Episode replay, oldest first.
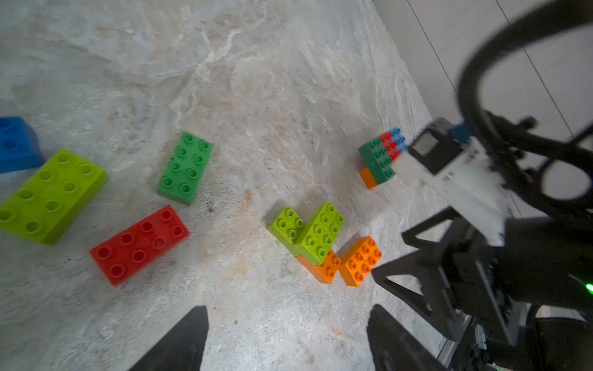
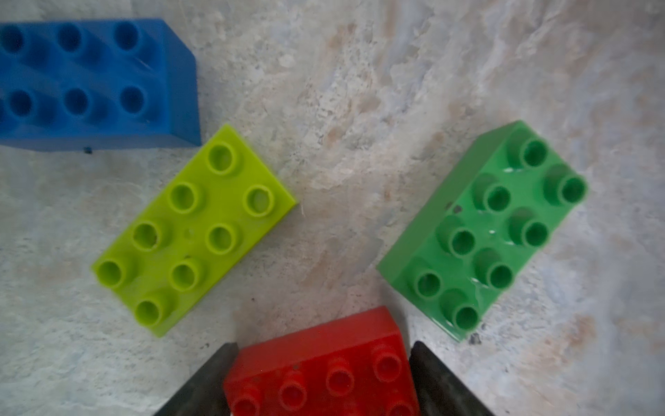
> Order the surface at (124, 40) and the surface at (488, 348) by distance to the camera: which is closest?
The surface at (124, 40)
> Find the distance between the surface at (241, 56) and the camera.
8.5 cm
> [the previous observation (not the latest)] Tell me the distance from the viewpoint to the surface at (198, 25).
27.4 cm
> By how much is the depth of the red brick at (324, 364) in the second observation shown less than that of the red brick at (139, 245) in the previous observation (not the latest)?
9.3 cm
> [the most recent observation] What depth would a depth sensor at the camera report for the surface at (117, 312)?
9.3 cm
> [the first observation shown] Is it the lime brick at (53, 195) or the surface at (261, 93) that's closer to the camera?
The lime brick at (53, 195)
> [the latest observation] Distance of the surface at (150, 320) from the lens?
7.4 cm
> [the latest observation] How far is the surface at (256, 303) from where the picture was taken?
9.2 cm
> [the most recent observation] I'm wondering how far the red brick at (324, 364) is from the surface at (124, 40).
10.9 cm
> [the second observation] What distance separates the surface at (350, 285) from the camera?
9.2 cm
